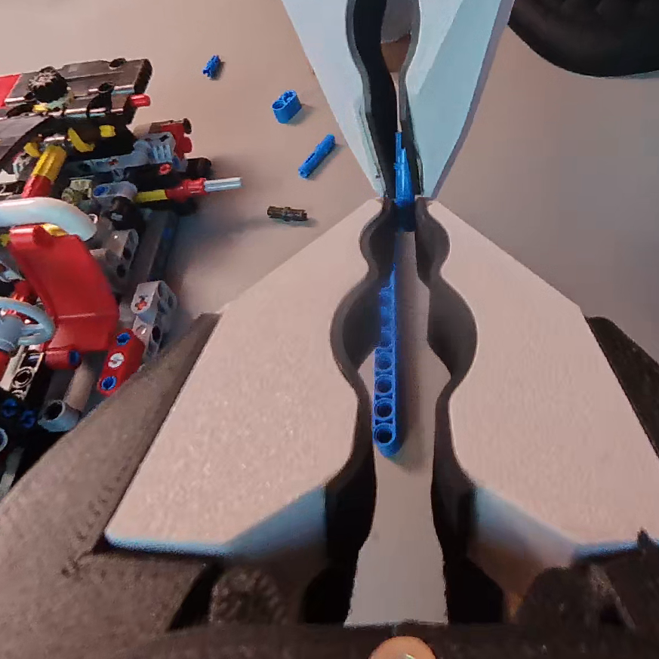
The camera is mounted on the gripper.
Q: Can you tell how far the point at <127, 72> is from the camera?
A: About 0.255 m.
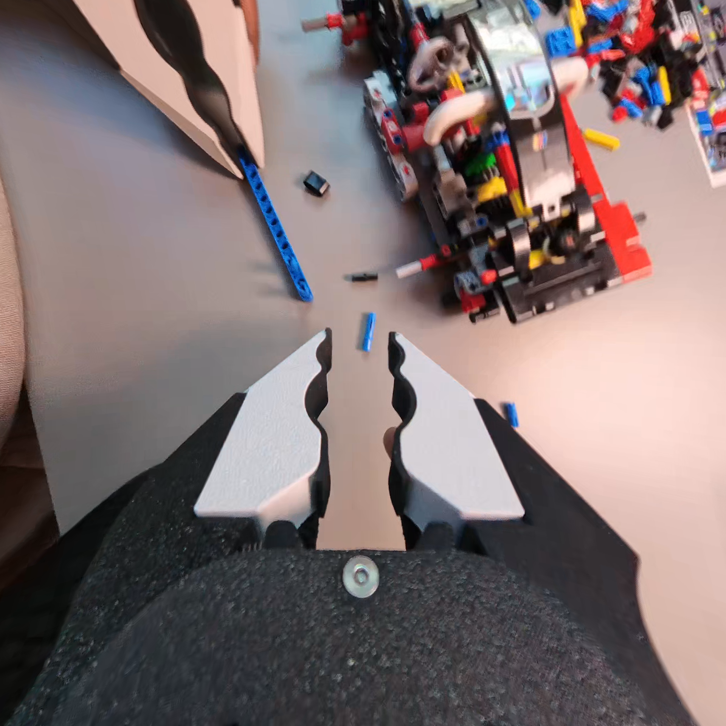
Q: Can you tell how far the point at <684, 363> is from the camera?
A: About 0.197 m.
